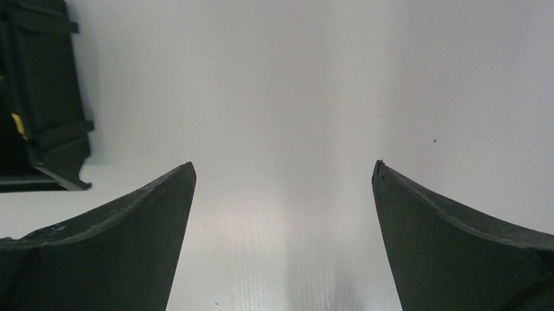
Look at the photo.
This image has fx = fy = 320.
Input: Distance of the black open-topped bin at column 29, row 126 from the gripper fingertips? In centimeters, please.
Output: The fingertips are 20.0 cm from the black open-topped bin.
